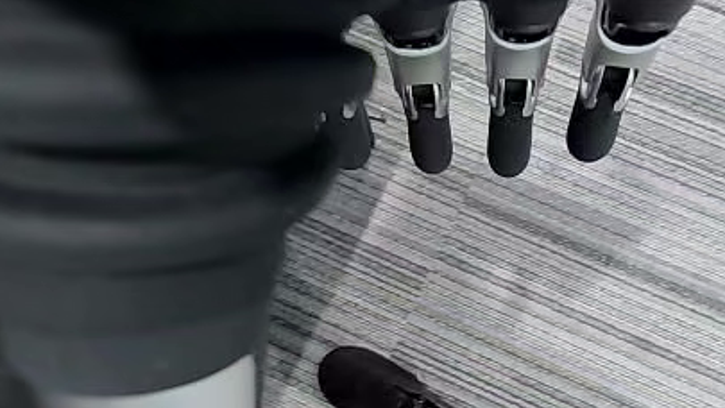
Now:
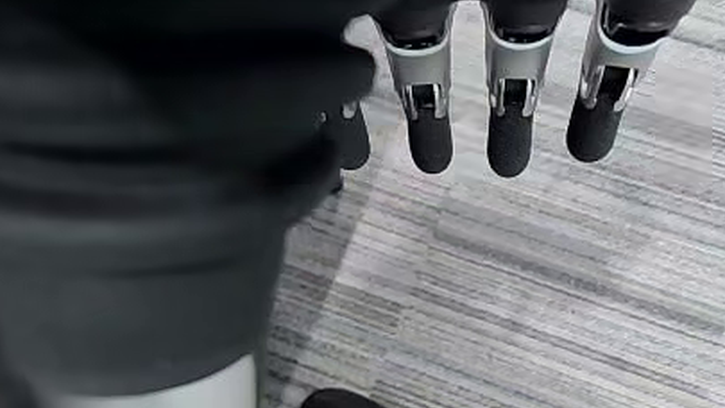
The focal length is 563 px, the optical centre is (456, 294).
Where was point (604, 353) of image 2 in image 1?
[629, 333]
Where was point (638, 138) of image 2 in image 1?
[680, 116]
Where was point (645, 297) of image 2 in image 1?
[676, 280]
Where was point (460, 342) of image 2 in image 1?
[485, 311]
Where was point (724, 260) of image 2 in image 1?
out of view
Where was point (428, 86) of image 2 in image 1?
on the gripper
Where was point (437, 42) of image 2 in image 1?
on the gripper
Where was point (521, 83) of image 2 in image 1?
on the gripper
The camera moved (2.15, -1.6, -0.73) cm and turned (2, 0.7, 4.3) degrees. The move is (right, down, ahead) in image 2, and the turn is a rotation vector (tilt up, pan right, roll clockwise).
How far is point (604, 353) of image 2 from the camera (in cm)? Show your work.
In image 1: (629, 333)
Lens distortion: small
With the camera's turn undone = (629, 333) rotated by (-2, -0.7, -4.3) degrees = (625, 340)
Disparity in x = 625 − 604 = 21 px
Pixels from centre = 625 − 456 = 169 px
Depth = (focal length × move right − pixels from centre × move ahead) ÷ disparity = (563 × 2.15 − 169 × (-0.73)) ÷ 21 = (1210.45 − (-123.37)) ÷ 21 = 1333.82 ÷ 21 = 63.5 cm
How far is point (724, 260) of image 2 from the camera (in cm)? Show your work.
In image 1: out of view, so can't triangulate
Depth ≈ 63.9 cm
